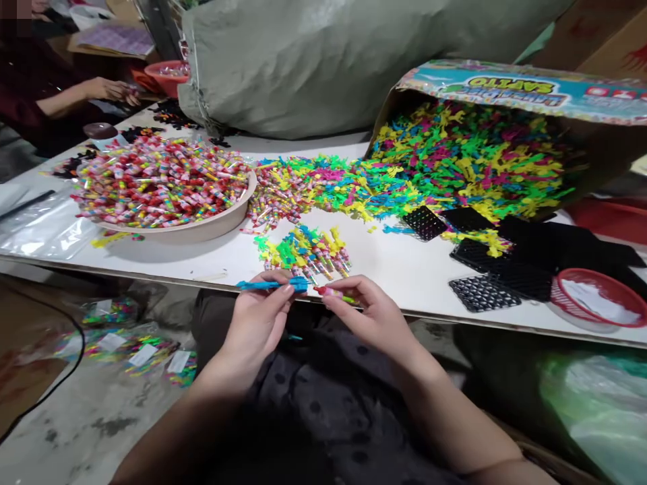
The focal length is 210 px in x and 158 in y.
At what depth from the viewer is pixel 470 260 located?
51.9cm

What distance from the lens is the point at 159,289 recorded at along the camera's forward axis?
0.911m

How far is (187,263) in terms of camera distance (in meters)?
0.414

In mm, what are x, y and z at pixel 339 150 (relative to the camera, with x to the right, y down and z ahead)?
(52, -446, 787)

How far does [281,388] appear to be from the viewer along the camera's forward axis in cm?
32.7

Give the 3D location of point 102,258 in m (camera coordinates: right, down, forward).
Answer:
(-0.473, 0.047, 0.394)

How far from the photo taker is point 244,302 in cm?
22.0

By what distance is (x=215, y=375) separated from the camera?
0.644ft

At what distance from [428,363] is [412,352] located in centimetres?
2.6

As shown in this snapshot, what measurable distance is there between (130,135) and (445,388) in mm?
1127

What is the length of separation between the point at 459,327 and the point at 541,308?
619mm

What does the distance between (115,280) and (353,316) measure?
4.131 ft

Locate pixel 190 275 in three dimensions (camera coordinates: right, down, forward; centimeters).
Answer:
(-27.1, 9.0, 39.6)

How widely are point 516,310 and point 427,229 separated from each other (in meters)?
0.266

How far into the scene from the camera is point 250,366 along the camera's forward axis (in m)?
0.207

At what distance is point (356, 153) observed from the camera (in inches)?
30.92

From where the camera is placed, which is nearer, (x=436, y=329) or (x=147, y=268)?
(x=147, y=268)

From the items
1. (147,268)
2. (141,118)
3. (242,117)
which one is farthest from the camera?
(141,118)

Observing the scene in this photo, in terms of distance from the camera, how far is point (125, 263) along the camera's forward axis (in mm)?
396

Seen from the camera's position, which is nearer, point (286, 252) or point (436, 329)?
point (286, 252)

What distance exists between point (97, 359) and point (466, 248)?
1.210 meters

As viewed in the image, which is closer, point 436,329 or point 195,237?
point 195,237

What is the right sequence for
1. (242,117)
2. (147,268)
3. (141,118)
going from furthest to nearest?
1. (141,118)
2. (242,117)
3. (147,268)
